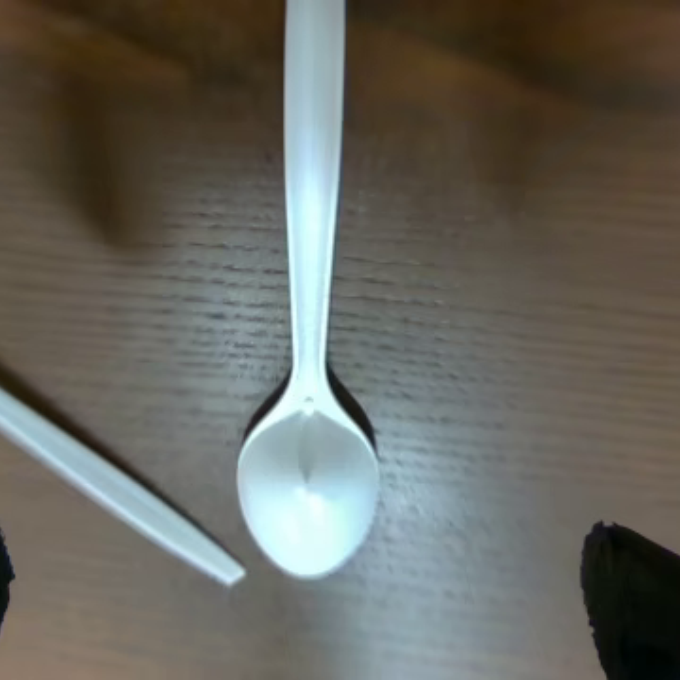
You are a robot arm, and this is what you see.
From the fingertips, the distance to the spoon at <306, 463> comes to 60 mm.
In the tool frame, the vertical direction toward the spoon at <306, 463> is down.
